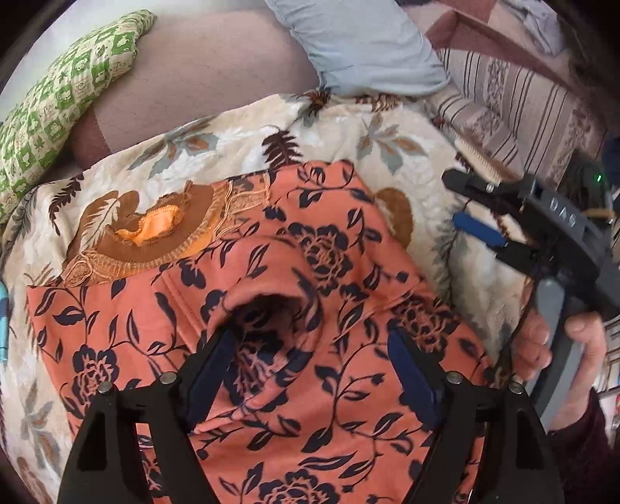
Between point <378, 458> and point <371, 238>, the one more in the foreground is point <378, 458>.
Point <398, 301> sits 0.22m from the camera.
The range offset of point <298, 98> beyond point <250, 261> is 0.13m.
